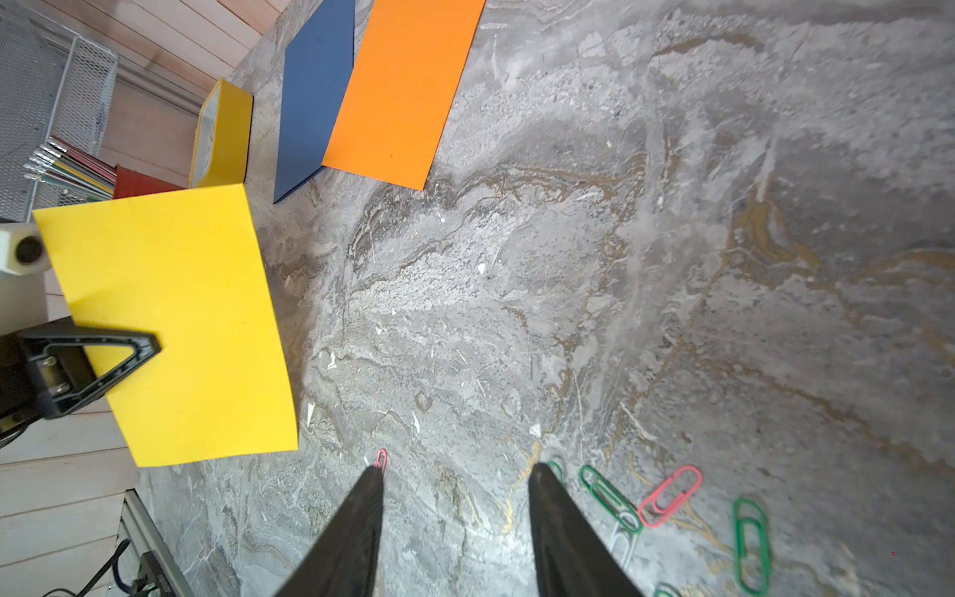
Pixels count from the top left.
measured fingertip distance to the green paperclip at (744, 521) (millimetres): 103
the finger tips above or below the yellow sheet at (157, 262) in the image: below
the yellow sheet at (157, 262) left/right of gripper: left
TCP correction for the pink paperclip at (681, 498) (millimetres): 84 to the right, 33 down
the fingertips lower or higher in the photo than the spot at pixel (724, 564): higher
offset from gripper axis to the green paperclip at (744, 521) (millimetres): 98 to the right, 29 down
